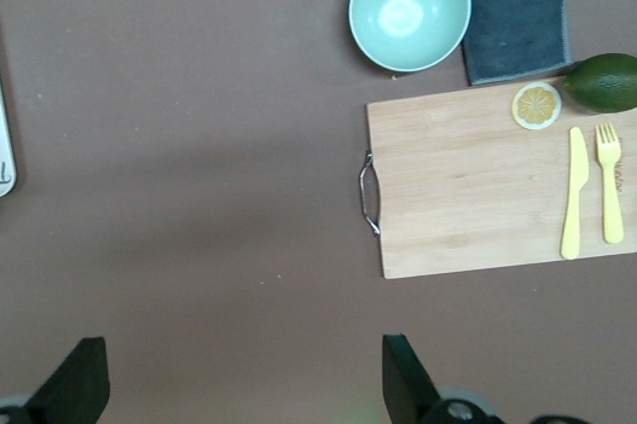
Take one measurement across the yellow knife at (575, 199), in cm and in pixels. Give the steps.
Physical size ≈ 16.9 cm
Edge pixels: (571, 259), (580, 129)
Size in pixels = √((580 − 571)² + (259 − 129)²) = 130 px
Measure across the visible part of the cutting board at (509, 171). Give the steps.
Physical size ≈ 23.4 cm
Edge pixels: (500, 85), (519, 263)
Size in pixels = √((519 − 500)² + (263 − 85)²) = 179 px
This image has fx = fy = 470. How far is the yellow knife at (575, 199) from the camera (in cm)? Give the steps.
Distance = focal length × physical size / size in pixels = 470 × 16.9 / 130 = 61.1 cm
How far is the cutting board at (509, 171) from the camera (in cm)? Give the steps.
Distance = focal length × physical size / size in pixels = 470 × 23.4 / 179 = 61.4 cm
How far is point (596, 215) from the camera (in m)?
0.59
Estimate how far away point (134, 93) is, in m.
0.60
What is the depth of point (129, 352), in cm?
68.3
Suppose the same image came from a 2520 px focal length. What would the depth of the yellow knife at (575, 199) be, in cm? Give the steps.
Distance = focal length × physical size / size in pixels = 2520 × 16.9 / 130 = 327.6 cm
